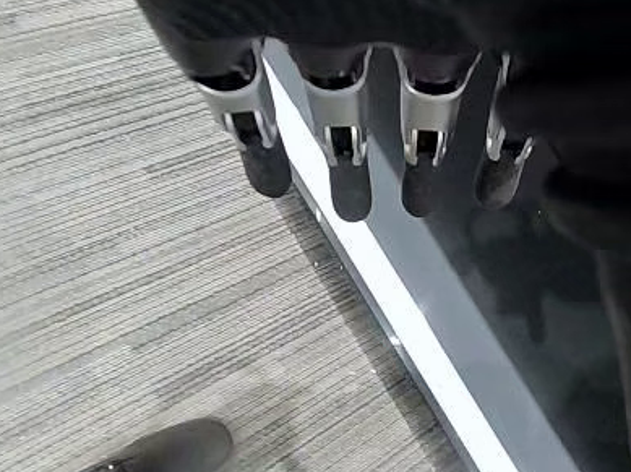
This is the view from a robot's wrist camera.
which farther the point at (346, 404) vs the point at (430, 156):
The point at (346, 404).
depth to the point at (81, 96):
0.626 m.
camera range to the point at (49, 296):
0.555 m.
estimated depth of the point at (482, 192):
0.179 m.
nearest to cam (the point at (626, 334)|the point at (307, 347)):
The point at (626, 334).
